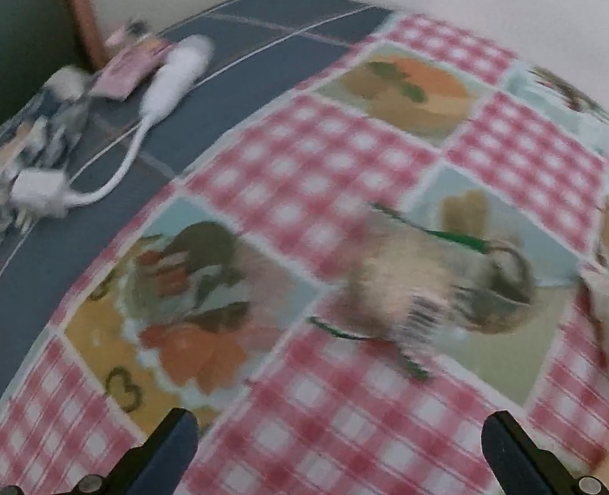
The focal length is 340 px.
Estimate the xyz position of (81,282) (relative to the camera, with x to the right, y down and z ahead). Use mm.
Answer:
(-146, 16, 189)

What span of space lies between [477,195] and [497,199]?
1.5cm

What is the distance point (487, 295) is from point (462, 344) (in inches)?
1.34

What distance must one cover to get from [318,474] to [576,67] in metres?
0.461

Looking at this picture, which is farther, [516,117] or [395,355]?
[516,117]

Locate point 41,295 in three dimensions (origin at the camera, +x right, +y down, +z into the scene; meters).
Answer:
(-0.186, 0.023, 0.188)

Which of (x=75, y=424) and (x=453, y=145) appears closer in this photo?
(x=75, y=424)

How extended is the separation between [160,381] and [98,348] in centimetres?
4.8

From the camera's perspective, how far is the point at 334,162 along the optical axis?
8.70 inches

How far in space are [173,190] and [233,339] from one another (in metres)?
0.115

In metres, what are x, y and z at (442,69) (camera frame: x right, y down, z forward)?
(0.122, -0.174, 0.275)

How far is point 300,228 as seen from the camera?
0.196 meters

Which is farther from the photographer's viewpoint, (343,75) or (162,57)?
(162,57)

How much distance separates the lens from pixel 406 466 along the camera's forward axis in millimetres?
127

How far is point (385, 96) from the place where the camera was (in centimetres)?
26.1

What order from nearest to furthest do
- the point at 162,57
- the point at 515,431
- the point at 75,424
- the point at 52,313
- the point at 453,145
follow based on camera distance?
the point at 515,431
the point at 75,424
the point at 52,313
the point at 453,145
the point at 162,57

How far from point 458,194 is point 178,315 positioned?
0.183 metres

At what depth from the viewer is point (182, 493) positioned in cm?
12.5

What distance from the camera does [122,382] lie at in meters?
0.155

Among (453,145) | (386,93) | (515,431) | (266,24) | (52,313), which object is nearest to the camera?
(515,431)

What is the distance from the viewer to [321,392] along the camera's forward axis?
0.148 meters

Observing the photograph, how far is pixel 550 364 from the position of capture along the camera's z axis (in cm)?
14.5

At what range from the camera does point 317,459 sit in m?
0.132
